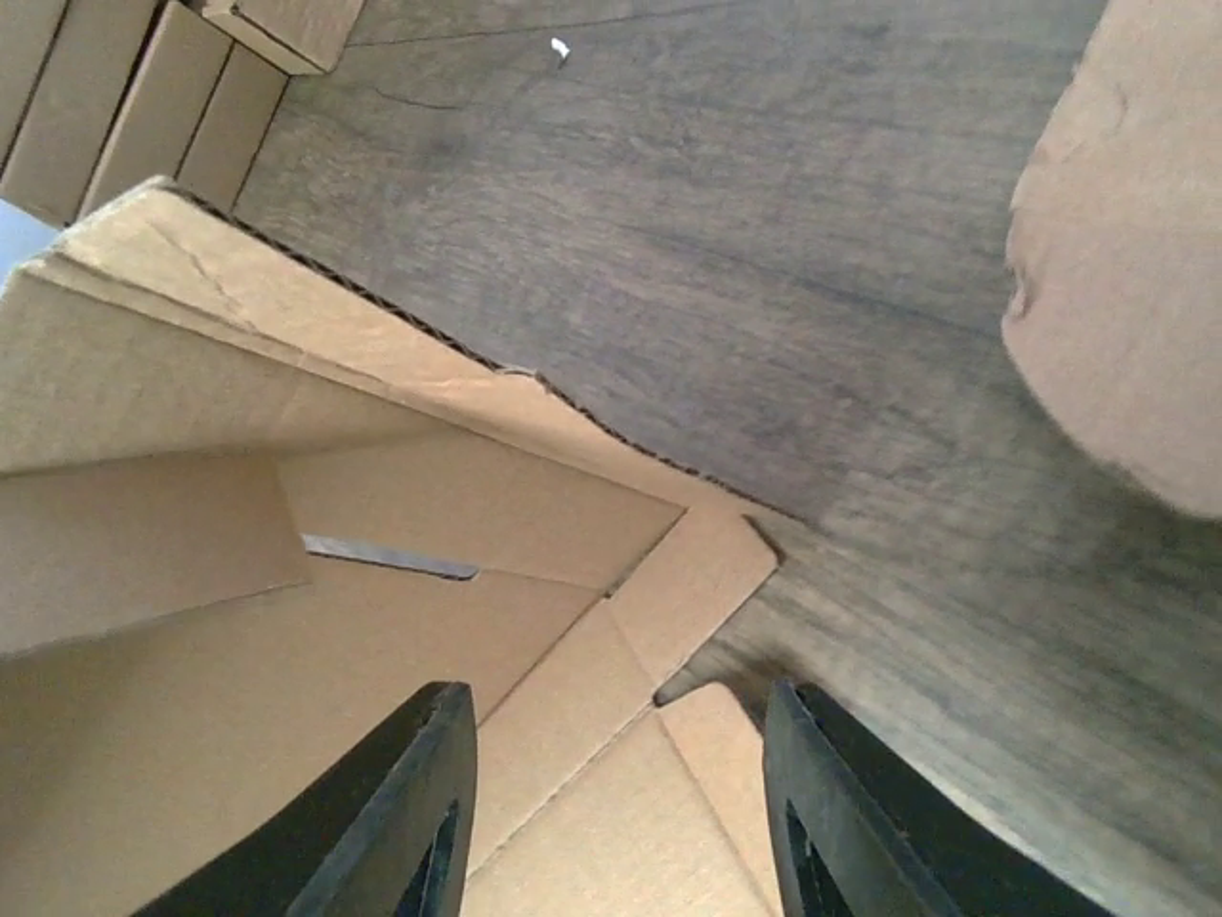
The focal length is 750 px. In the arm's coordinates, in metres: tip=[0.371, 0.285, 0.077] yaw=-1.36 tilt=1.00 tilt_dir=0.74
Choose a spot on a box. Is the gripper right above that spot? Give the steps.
Box: pixel (1114, 323)
Where the gripper would land: (825, 736)
Gap right in the picture ≈ 0.061 m
Gap up in the picture ≈ 0.060 m
Picture right, in the arm's axes = (cos(yaw), sin(yaw)) = (cos(-1.36), sin(-1.36)) = (0.209, -0.978)
Picture up, in the arm's axes = (-sin(yaw), cos(yaw)) = (0.978, 0.209)
Move = gap right · picture right + gap up · picture up = 0.061 · (0.209, -0.978) + 0.060 · (0.978, 0.209) = (0.071, -0.047) m
New position = tip + move = (0.371, 0.285) + (0.071, -0.047) = (0.442, 0.238) m
Length of the move = √(0.071² + (-0.047)²) = 0.085 m
Lined up (within 0.02 m)? 0.085 ≥ 0.02, so no
